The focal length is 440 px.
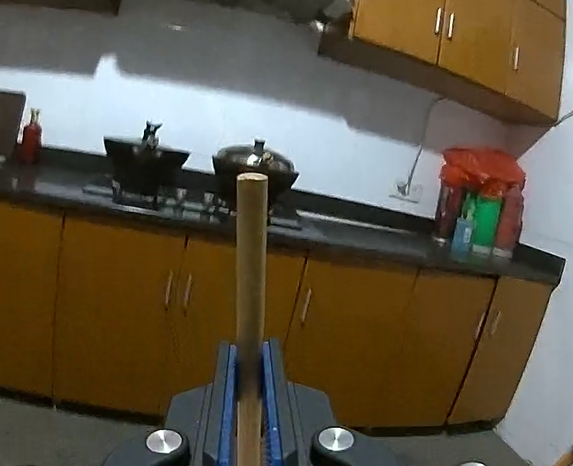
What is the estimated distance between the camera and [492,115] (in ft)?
6.891

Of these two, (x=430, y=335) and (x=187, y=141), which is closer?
(x=430, y=335)

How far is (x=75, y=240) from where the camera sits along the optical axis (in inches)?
48.01

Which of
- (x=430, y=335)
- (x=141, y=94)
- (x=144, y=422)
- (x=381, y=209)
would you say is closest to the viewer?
(x=144, y=422)

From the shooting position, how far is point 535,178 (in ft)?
6.337

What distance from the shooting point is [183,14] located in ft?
5.536

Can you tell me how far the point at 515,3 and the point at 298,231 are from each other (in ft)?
4.803

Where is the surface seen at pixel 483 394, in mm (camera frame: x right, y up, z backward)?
(873, -694, -1720)

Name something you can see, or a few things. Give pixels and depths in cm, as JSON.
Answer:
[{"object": "upright chopstick", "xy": [251, 322], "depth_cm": 11.0}]

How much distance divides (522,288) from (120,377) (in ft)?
5.183

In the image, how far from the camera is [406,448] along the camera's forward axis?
1599mm

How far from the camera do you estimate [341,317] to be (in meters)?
1.473

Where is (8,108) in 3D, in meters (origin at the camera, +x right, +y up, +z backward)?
(-1.150, 0.532, -1.542)

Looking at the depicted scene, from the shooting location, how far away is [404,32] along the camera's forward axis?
60.91 inches

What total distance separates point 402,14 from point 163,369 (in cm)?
155.7

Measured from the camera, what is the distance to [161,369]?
4.483 feet

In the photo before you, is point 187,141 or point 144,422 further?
point 187,141

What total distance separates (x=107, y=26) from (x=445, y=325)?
181.8 cm
